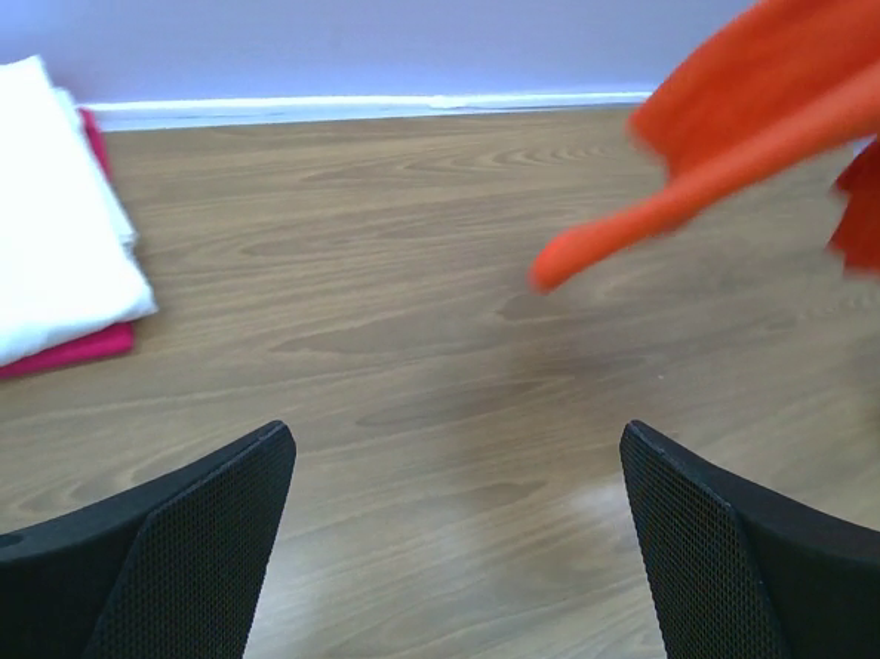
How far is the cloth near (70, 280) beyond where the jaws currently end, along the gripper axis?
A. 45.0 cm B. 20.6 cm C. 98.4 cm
B.
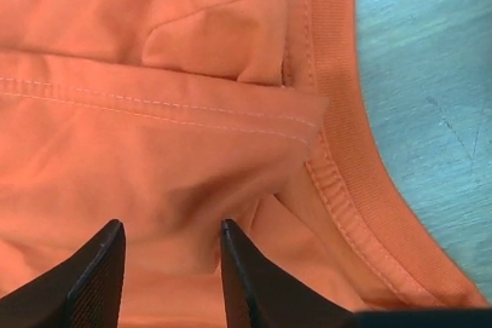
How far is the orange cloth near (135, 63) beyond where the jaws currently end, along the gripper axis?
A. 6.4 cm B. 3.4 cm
A.
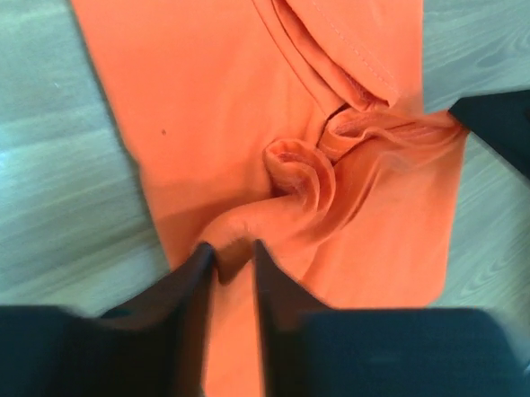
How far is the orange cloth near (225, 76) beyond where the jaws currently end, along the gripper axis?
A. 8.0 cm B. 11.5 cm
A.
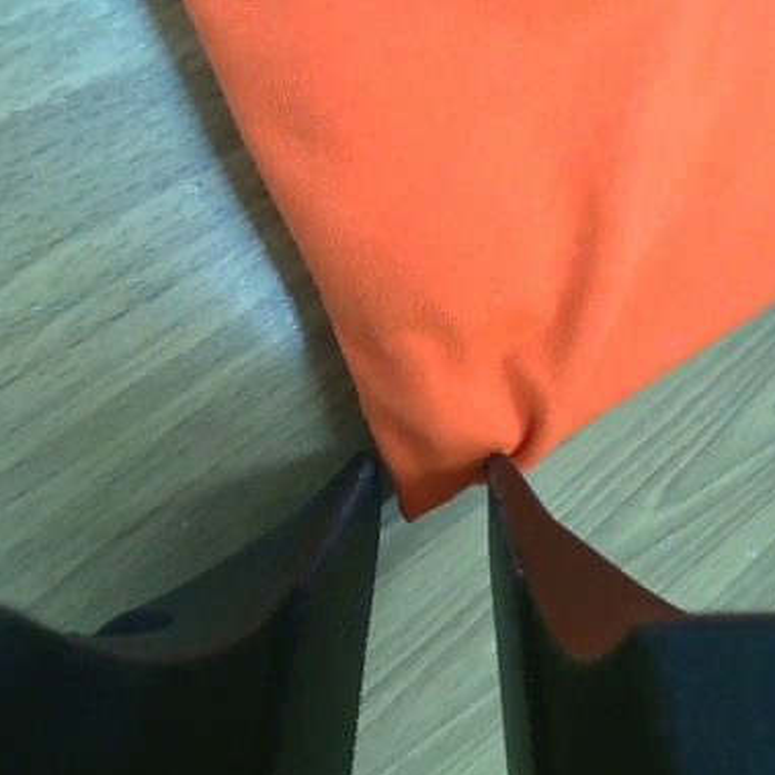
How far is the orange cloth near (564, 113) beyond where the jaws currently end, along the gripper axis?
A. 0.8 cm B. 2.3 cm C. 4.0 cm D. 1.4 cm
C.
